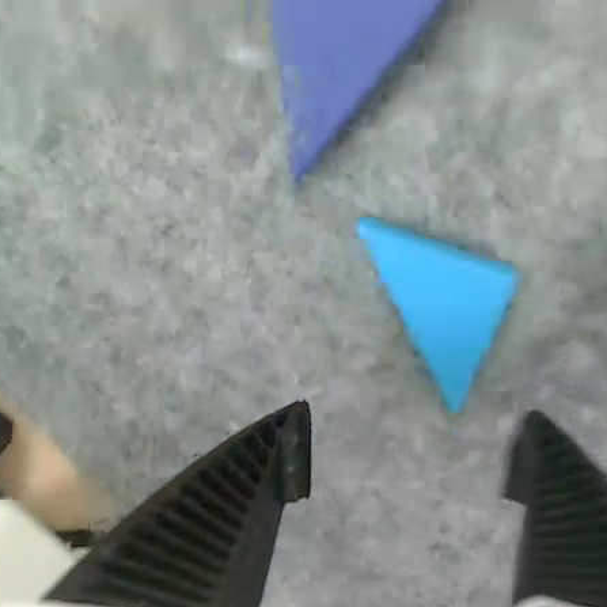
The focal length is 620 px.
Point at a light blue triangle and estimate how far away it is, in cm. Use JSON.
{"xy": [446, 306], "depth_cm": 12.9}
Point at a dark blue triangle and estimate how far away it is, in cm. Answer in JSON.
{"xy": [338, 56], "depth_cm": 11.3}
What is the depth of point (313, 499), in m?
0.164
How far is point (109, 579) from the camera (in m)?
0.083
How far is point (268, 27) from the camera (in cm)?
11.6
